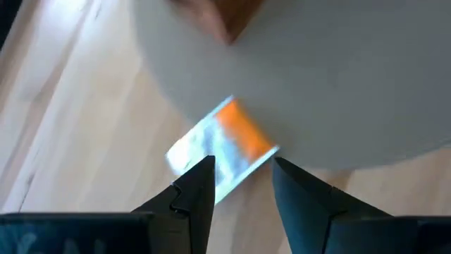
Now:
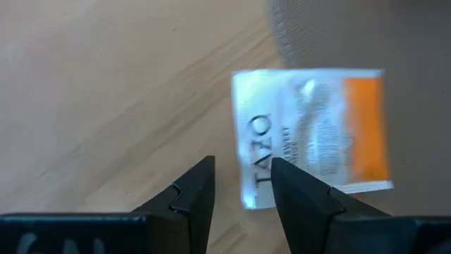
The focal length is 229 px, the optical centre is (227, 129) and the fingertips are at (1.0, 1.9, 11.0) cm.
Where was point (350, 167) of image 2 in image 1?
[245, 156]
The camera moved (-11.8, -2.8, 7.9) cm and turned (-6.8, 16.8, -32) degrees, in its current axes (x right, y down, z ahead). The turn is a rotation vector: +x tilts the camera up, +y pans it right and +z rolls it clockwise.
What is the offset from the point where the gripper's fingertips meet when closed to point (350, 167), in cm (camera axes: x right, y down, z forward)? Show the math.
In image 1: (245, 156)
Lens distortion: small
Without the rotation = (245, 156) rotated by (6.8, -16.8, 32) degrees = (171, 117)
Parallax in x = 171 - 350 = -179 px
Pixels from centre = 171 - 227 = -56 px
Depth = (focal length · move right - pixels from centre · move ahead) / parallax = (229 · (-11.8) - (-56) · 7.9) / (-179) = (-2702.2 - (-442.4)) / (-179) = -2259.8 / (-179) = 12.6 cm
Right of the camera = (x - centre x) · depth / focal length = (350 - 227) · 12.6 / 229 = 6.8 cm
Down from the camera = (y - centre y) · depth / focal length = (167 - 129) · 12.6 / 229 = 2.1 cm
Offset = (right, down, depth) - fingertips = (6.8, 2.1, 12.6) - (1.0, 1.9, 11.0) = (5.8, 0.2, 1.6) cm
If I closed now, would that point be between the fingertips? no
